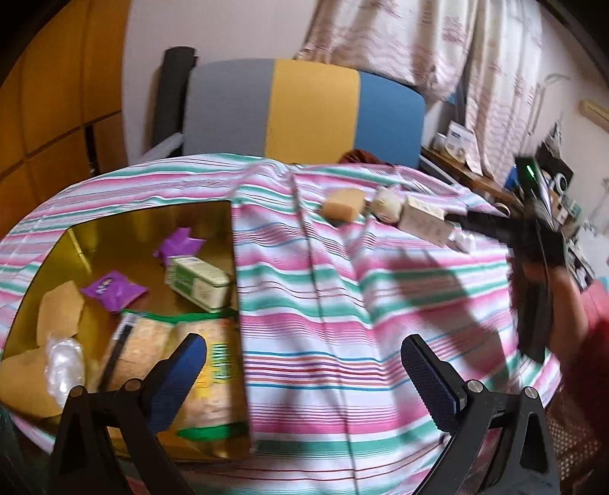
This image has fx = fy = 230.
Locate the tin and estimate the distance from the camera (inches). Answer unknown if you can't see it. Answer: 114,229, 9.8 in
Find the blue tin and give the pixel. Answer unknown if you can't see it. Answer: unknown
What is the depth value of pixel 219,186 (inches)? Answer: 16.1
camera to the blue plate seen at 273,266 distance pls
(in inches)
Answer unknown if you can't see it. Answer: unknown
